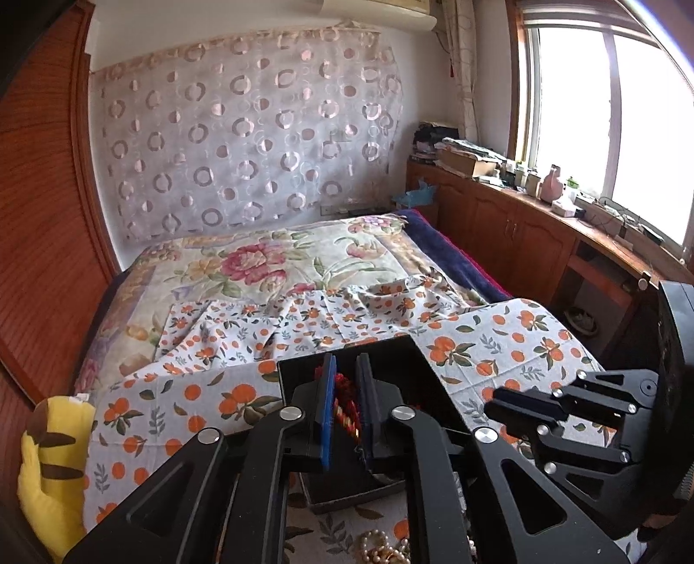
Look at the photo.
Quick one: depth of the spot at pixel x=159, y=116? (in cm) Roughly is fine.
117
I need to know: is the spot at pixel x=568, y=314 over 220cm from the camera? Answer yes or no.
no
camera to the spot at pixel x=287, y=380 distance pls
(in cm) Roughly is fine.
22
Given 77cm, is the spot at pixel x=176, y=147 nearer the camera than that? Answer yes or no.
no
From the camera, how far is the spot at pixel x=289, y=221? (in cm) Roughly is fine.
200
